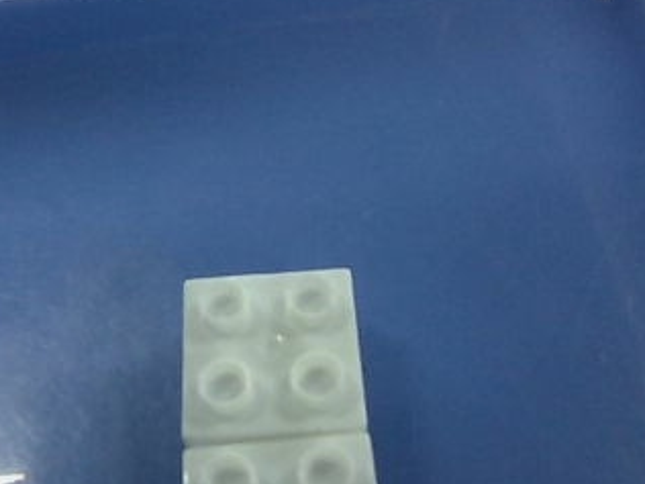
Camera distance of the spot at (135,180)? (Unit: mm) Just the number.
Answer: 219
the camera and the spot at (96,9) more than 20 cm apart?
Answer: yes
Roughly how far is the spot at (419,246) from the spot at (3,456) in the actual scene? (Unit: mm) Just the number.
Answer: 95
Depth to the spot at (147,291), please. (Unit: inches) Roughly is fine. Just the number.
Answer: 8
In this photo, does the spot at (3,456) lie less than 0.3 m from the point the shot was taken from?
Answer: yes
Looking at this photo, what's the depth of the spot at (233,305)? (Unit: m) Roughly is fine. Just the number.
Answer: 0.17
